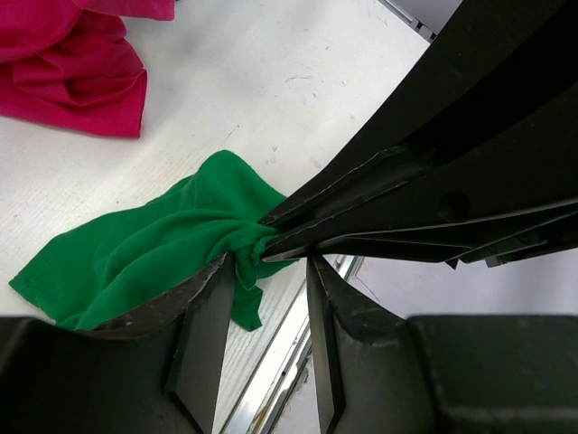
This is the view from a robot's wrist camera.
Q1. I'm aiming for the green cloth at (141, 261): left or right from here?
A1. Left.

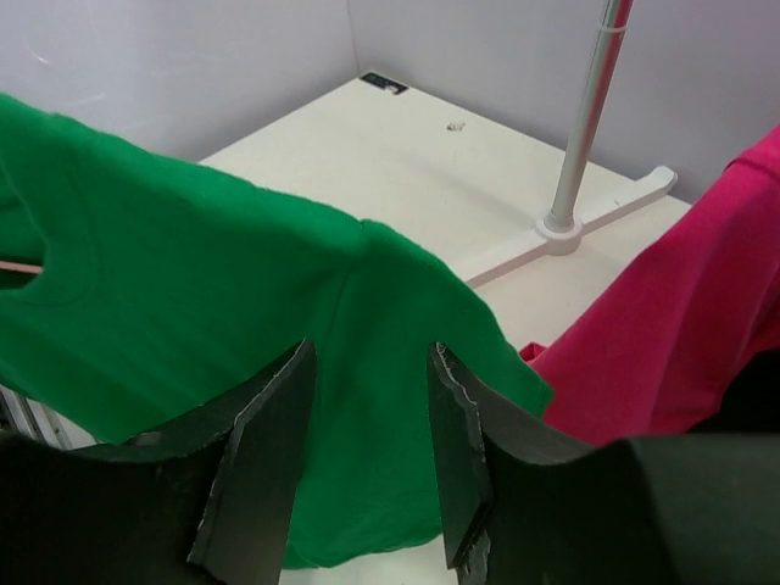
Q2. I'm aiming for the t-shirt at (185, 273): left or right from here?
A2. Left.

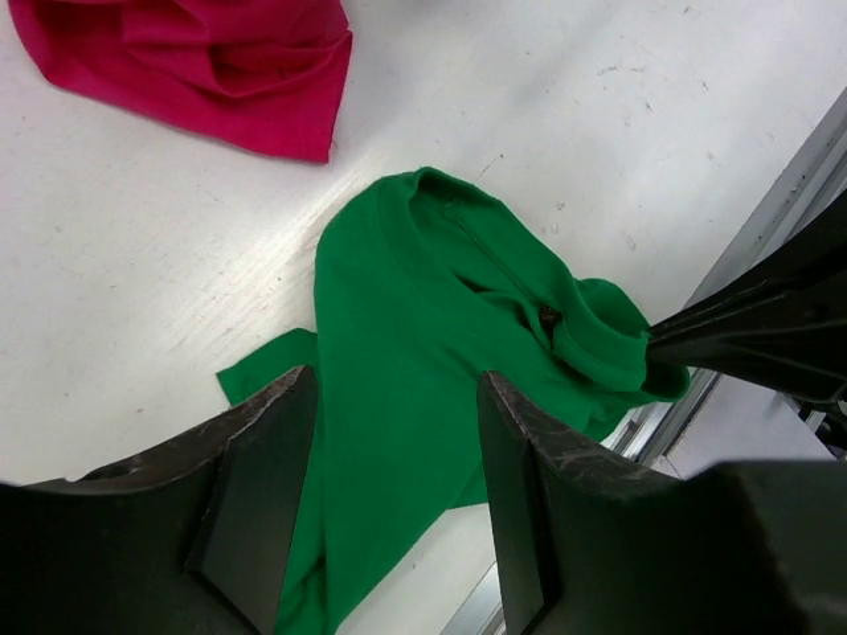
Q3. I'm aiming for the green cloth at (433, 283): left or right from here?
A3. Right.

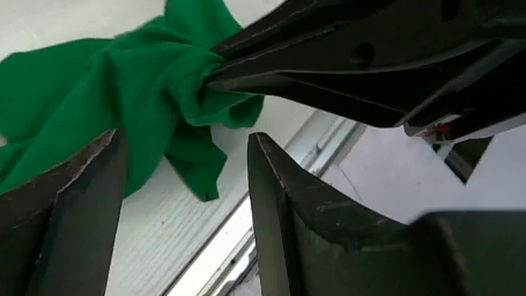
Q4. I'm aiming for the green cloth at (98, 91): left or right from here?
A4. Left.

